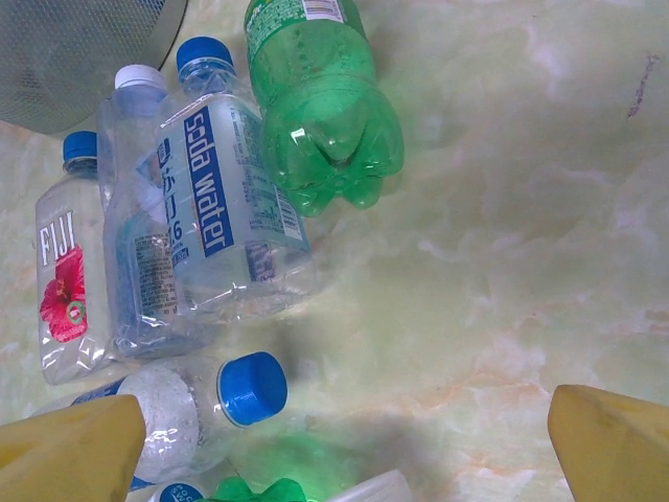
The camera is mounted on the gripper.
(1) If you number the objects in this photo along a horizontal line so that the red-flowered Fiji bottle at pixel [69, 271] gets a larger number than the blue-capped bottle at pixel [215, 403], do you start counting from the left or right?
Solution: right
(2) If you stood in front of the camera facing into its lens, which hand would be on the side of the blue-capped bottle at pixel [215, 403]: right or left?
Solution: right
